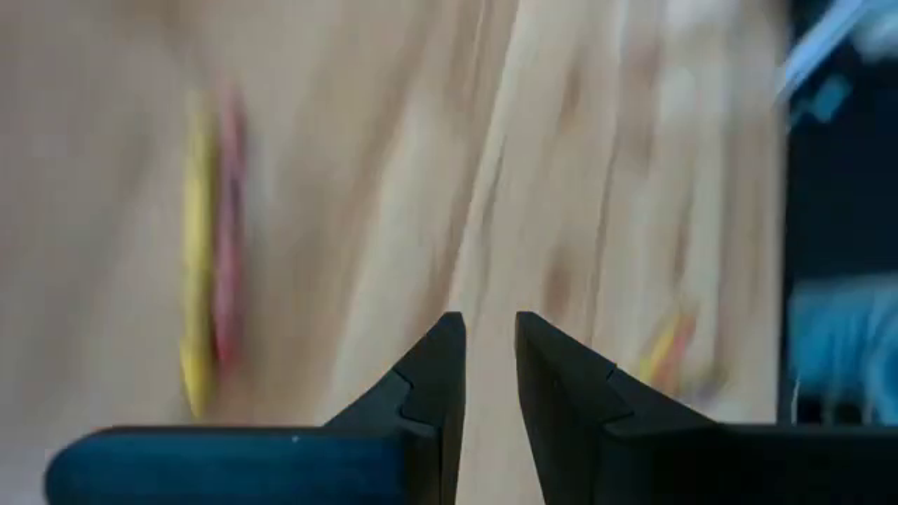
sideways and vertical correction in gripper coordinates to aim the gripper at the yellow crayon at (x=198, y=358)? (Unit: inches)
Left: 3.6in, down: 1.0in.
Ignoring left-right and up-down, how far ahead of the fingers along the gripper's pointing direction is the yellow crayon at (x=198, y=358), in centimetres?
2.9cm.
